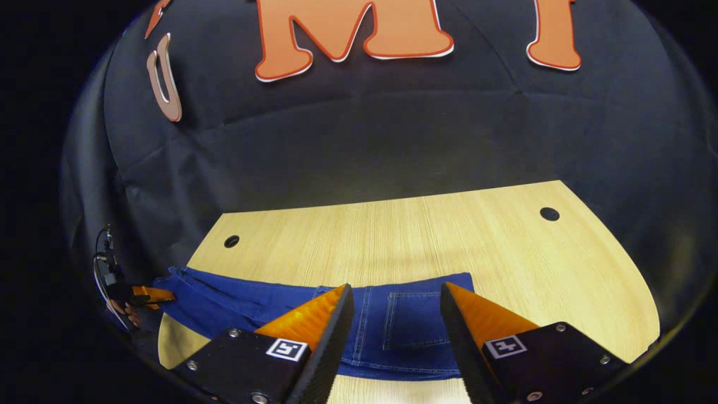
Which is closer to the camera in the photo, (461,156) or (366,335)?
(366,335)

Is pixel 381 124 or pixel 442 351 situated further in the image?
pixel 381 124

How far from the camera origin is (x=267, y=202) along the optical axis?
2.100 feet

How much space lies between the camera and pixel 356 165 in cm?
50.8

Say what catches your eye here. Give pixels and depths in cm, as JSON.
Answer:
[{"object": "jeans", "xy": [390, 327], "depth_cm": 28.7}, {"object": "bench", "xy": [432, 235], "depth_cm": 47.4}]

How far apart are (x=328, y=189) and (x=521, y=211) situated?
19.39 inches

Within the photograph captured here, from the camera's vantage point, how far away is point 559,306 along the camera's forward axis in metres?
0.230

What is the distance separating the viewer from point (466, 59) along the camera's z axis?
284 millimetres

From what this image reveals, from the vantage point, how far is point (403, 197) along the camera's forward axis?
1.905 ft

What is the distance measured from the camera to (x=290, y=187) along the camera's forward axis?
22.94 inches

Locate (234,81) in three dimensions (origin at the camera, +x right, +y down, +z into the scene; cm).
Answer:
(-26.8, -27.0, 34.9)

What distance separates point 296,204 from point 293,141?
0.760ft

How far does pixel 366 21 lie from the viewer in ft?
0.827

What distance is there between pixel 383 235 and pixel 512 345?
1.476 ft

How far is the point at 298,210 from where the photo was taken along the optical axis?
65.1 centimetres

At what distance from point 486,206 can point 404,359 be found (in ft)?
1.427

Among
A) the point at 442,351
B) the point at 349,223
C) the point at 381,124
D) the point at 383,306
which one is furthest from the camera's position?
the point at 349,223

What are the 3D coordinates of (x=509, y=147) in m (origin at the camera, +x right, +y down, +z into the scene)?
(0.337, -0.139, 0.416)
